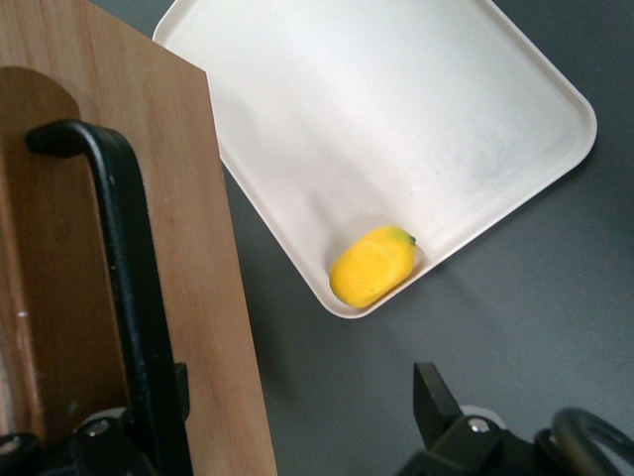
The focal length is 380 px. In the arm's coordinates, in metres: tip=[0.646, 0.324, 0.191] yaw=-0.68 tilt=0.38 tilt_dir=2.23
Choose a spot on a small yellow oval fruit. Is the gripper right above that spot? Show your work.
Small yellow oval fruit: at (379, 260)
Going straight down, the gripper lands at: (386, 293)
Gap right in the image ~ -0.002 m
Gap up in the image ~ 0.028 m
Image right, in the arm's axes = (cos(yaw), sin(yaw)) = (cos(-0.68), sin(-0.68)) = (0.778, -0.629)
Image up, in the arm's axes = (-sin(yaw), cos(yaw)) = (0.629, 0.778)
Move = gap right * image right + gap up * image up = -0.002 * (0.778, -0.629) + 0.028 * (0.629, 0.778) = (0.016, 0.023) m
New position = tip + move = (0.646, 0.324) + (0.016, 0.023) = (0.662, 0.347) m
Distance to move = sqrt(0.016**2 + 0.023**2) = 0.028 m
Lined up (within 0.02 m)? 0.028 >= 0.02, so no
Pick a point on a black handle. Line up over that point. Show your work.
Black handle: at (153, 389)
Going straight down, the gripper lands at: (386, 293)
Gap right in the image ~ -0.016 m
Gap up in the image ~ 0.014 m (measured in the arm's xy plane; from this camera angle, the point appears below the landing spot)
Image right, in the arm's axes = (cos(yaw), sin(yaw)) = (cos(-0.68), sin(-0.68)) = (0.778, -0.629)
Image up, in the arm's axes = (-sin(yaw), cos(yaw)) = (0.629, 0.778)
Move = gap right * image right + gap up * image up = -0.016 * (0.778, -0.629) + 0.014 * (0.629, 0.778) = (-0.004, 0.021) m
New position = tip + move = (0.646, 0.324) + (-0.004, 0.021) = (0.642, 0.345) m
Distance to move = sqrt((-0.004)**2 + 0.021**2) = 0.021 m
Lined up already (within 0.02 m)? 0.021 >= 0.02, so no
